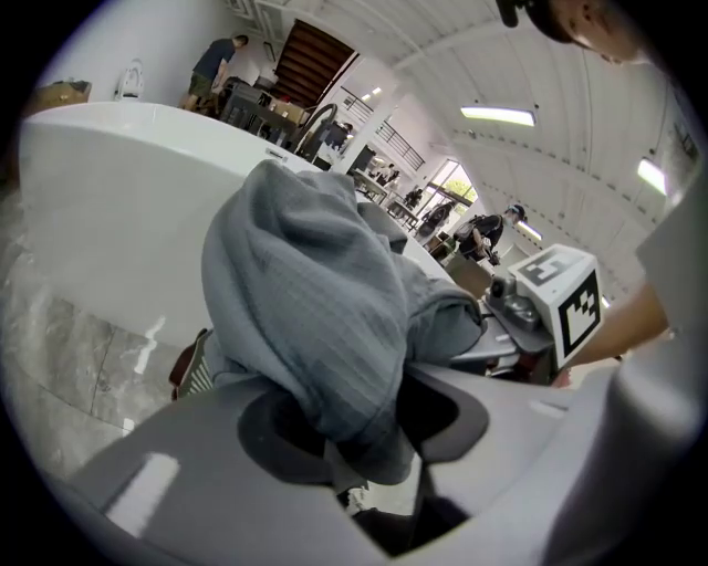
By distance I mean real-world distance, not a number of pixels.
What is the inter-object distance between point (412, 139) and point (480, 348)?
400.65 inches

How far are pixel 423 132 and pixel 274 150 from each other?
32.522 ft

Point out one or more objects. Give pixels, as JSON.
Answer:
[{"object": "cloth", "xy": [311, 300]}]

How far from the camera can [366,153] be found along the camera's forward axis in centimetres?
281.5

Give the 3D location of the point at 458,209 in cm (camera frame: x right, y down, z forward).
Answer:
(435.4, -308.7, 617.6)

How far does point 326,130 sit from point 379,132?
340.03 inches

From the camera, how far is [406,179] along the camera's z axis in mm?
8157

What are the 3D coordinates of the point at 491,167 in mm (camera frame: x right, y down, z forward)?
(2984, -2528, 2646)

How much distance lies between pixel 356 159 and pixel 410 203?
237.3 cm

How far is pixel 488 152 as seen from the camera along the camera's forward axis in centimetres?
229.0

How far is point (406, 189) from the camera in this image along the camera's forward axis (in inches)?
315.47

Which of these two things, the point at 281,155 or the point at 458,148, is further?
the point at 458,148

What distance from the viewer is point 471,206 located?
17.501 feet

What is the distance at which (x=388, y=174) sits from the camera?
3.809 m

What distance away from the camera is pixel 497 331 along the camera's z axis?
120 mm

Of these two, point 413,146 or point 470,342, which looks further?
point 413,146

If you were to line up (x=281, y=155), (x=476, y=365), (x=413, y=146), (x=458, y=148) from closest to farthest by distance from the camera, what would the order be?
1. (x=476, y=365)
2. (x=281, y=155)
3. (x=458, y=148)
4. (x=413, y=146)

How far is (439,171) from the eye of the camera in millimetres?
7042
